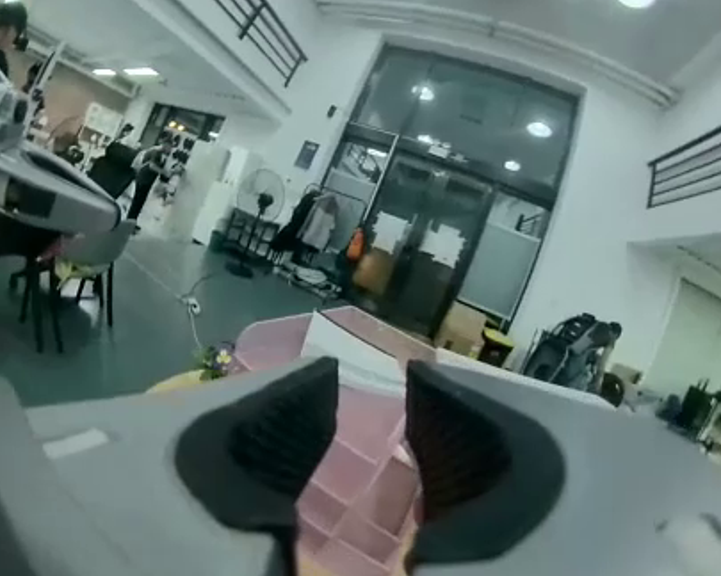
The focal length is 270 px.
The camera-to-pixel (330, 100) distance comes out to 3.66m.
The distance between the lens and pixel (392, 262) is 4.07m.
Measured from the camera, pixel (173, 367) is 1.50m away.
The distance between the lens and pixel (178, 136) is 4.89m.
